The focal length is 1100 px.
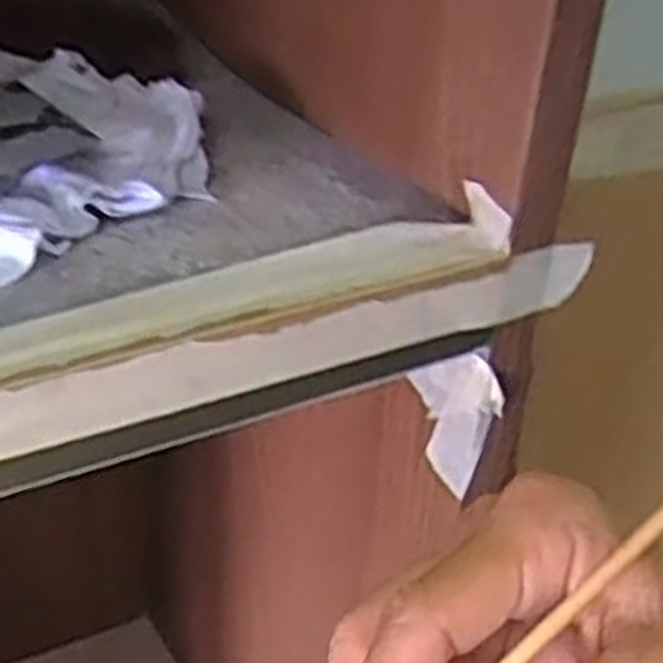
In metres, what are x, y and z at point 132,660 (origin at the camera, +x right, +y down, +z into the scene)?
(-0.150, 0.249, 0.799)

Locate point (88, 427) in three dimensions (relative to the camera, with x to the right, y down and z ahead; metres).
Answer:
(-0.072, 0.028, 0.319)

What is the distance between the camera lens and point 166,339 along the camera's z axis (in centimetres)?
32.4

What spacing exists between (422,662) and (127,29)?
0.38 meters

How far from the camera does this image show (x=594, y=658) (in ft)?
0.83

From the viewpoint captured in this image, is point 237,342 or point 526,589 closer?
point 526,589

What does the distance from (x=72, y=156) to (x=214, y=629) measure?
1.485 feet

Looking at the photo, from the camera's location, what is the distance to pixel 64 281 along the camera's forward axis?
0.34 meters

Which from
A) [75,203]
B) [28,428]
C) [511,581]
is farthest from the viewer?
[75,203]

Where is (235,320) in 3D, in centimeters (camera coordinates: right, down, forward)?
(-3.0, -0.3, 33.8)

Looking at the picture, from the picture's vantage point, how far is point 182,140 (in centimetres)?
41.2

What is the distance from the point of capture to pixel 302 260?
1.190ft

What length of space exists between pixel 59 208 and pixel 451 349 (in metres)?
0.14

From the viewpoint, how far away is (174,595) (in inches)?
31.89

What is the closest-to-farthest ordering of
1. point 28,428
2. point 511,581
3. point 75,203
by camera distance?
point 511,581
point 28,428
point 75,203

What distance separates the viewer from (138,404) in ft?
1.07

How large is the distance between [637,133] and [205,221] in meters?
0.60

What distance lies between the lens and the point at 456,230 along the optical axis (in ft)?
1.26

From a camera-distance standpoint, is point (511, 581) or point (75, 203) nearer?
point (511, 581)

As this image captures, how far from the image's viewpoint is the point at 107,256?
36.0 cm

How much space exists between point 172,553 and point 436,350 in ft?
1.52

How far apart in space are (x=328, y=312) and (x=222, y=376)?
4.0 centimetres
